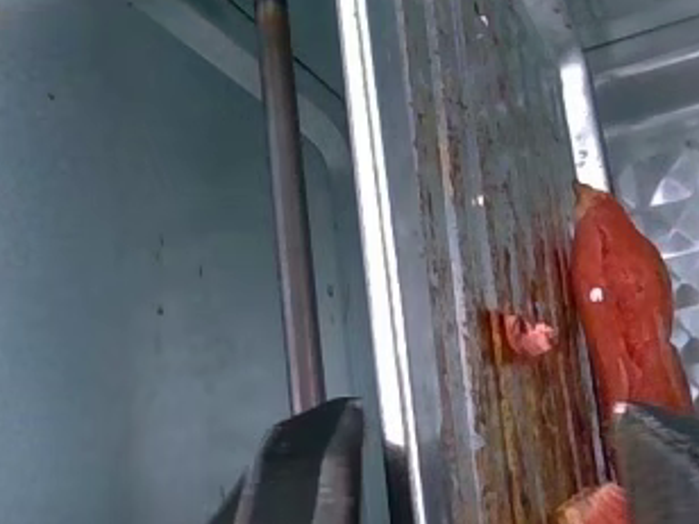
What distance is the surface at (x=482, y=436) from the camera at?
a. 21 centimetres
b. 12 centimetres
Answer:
b
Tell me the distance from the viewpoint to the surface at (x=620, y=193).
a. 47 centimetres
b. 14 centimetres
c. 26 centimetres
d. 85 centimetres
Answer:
c
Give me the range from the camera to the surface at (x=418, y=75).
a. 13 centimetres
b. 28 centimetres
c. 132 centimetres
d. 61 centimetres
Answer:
a
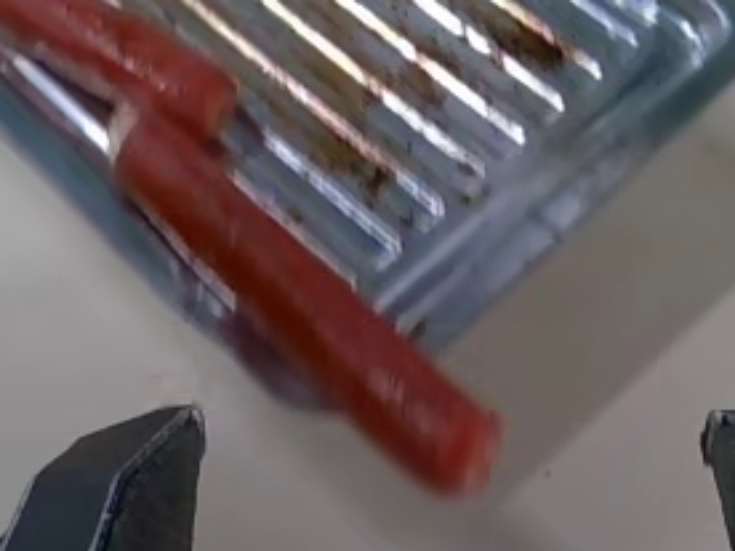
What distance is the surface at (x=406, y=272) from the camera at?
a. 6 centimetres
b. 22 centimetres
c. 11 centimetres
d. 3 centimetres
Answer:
b
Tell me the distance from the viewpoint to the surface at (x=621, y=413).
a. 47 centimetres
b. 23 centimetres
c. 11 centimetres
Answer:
b
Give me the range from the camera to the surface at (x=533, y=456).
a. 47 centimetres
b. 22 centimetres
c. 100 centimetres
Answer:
b
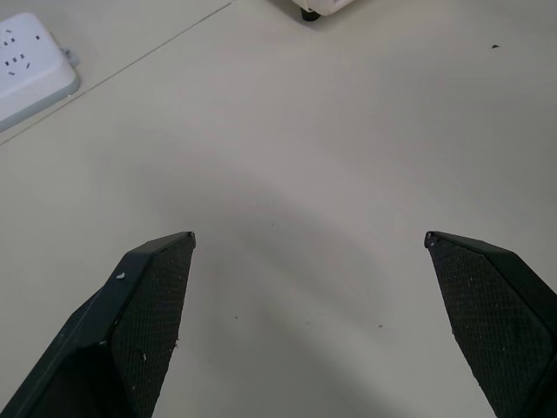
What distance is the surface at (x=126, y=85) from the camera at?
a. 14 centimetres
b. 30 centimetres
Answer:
b
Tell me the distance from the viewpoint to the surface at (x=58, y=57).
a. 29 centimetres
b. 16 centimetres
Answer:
a
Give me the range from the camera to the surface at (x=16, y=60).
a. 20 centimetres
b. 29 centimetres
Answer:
b
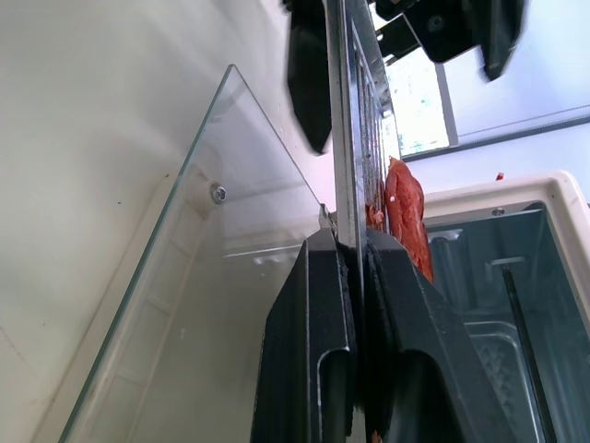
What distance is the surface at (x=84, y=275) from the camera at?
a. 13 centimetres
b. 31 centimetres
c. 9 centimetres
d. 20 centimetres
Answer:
a
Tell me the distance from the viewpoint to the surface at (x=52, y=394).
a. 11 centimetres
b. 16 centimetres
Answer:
a
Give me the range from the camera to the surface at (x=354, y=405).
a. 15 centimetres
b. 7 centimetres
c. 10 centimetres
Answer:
b
